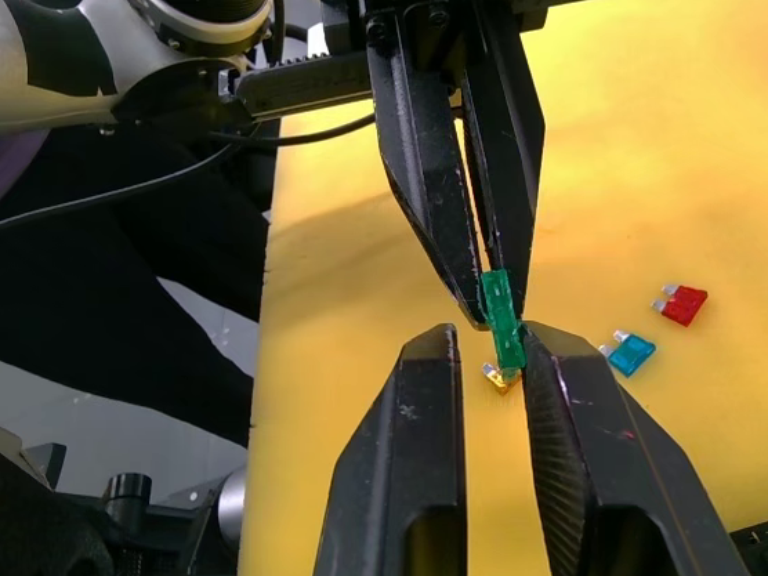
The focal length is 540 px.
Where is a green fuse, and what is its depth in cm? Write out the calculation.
Location: (496, 282)
Opposite edges: (491, 271), (514, 370)
Span in pixels = sqrt((514 - 491)^2 + (370 - 271)^2) = 102 px
Real span ≈ 1.8 cm
Depth = focal length * real span / span in pixels = 540 * 1.8 / 102 = 9.5 cm
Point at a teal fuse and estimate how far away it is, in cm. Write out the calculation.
Location: (634, 350)
Opposite edges: (613, 335), (642, 363)
Span in pixels = sqrt((642 - 613)^2 + (363 - 335)^2) = 40 px
Real span ≈ 1.8 cm
Depth = focal length * real span / span in pixels = 540 * 1.8 / 40 = 24.3 cm
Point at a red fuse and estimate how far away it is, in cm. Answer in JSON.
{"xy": [685, 301], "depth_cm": 23.3}
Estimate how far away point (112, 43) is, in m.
0.244
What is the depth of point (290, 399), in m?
0.288
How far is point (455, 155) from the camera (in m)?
0.106
